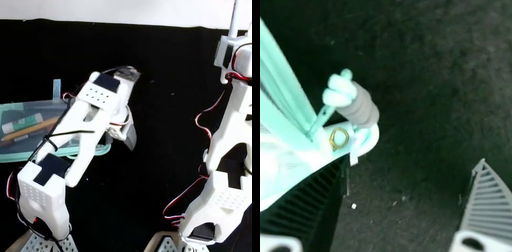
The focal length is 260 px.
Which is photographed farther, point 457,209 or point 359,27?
point 457,209

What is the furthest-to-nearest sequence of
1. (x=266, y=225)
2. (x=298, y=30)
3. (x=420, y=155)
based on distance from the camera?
(x=420, y=155) > (x=298, y=30) > (x=266, y=225)

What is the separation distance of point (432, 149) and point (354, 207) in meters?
0.078

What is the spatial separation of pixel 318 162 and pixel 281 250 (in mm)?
82

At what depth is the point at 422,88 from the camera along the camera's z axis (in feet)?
0.495

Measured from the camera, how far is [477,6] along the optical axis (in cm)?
13.1

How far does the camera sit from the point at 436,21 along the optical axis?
0.133 m

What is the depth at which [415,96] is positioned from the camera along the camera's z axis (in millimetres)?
153

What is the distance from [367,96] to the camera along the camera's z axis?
14.2 centimetres

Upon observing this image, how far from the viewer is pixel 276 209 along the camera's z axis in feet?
0.283

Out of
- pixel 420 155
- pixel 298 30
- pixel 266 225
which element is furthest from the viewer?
pixel 420 155

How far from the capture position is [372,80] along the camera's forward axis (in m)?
0.147

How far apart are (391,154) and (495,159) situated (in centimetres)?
7.0

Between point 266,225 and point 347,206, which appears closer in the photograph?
point 266,225

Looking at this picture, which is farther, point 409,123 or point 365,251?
point 365,251

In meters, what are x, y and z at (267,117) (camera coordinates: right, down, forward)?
(-0.059, -0.004, 0.126)

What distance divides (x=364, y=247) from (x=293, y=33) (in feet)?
0.608

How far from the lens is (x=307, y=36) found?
0.132 m

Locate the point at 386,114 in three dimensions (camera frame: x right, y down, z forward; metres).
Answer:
(0.000, -0.007, 0.159)

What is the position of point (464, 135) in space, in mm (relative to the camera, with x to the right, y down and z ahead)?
(49, 6, 169)

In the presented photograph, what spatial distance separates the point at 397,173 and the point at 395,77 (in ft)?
0.235

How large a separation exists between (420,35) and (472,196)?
82mm

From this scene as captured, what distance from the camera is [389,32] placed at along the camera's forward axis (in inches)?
5.27
